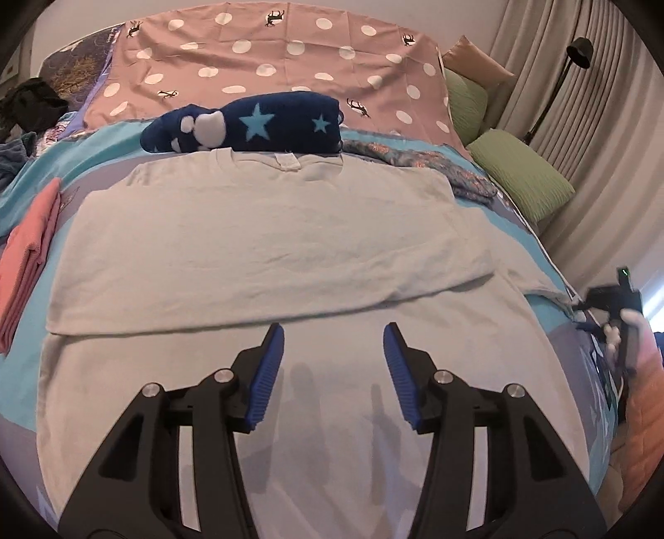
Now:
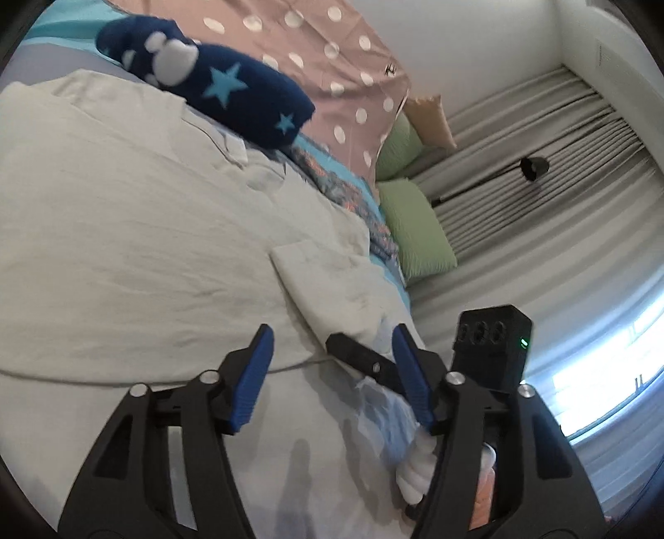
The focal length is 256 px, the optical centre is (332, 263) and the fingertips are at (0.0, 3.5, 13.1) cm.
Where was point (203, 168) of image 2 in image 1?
[260, 182]
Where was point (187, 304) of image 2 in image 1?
[259, 269]
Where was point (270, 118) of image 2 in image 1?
[308, 127]
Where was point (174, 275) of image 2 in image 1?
[244, 253]
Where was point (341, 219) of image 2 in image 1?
[413, 177]
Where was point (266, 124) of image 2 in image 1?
[308, 134]
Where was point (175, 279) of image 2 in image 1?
[247, 255]
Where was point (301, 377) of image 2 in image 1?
[382, 313]
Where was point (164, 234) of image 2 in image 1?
[235, 229]
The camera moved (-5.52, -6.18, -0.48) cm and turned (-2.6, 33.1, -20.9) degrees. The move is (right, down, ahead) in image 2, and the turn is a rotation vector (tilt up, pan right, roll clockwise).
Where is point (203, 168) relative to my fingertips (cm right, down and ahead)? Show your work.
Match in image 1: (260, 182)
Lens distortion: too large to triangulate
Depth ≈ 18.1 cm
Right of the camera ≈ -10.6 cm
Down from the camera ≈ -7.8 cm
From the fingertips = (right, down, depth) − fingertips = (-10.6, -7.8, 18.1) − (0.0, 3.5, 13.1) = (-10.6, -11.3, 5.0) cm
Would the fingertips close on that exact spot? no
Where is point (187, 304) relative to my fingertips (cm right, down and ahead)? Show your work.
Match in image 1: (259, 269)
Lens distortion: too large to triangulate
Depth ≈ 12.5 cm
Right of the camera ≈ -8.1 cm
Down from the camera ≈ 2.3 cm
From the fingertips = (right, down, depth) − fingertips = (-8.1, 2.3, 12.5) − (0.0, 3.5, 13.1) = (-8.1, -1.2, -0.6) cm
Would the fingertips close on that exact spot? no
